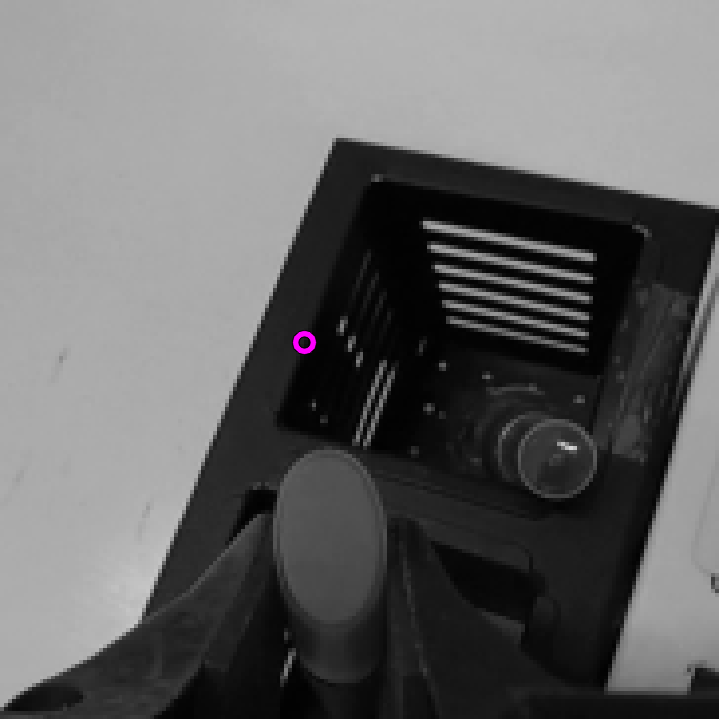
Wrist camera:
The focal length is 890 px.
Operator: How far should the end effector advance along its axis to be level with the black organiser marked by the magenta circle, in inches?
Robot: Around 3.3 inches
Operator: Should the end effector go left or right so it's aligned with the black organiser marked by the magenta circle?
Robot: Left
